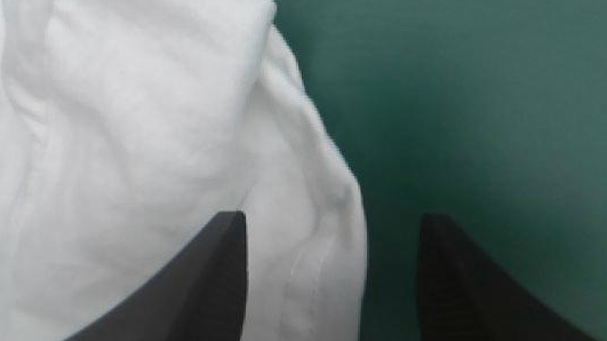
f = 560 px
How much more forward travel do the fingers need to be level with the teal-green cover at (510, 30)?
0.04 m in the pointing direction.

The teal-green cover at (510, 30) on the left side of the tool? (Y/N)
N

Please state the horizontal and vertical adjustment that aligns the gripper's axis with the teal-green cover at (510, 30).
Shift 0.05 m right and 0.04 m up.

